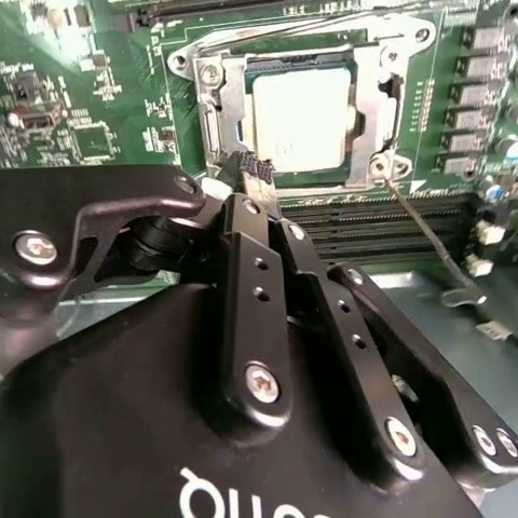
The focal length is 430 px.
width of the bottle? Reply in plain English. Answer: The camera can't see the bottle from here.
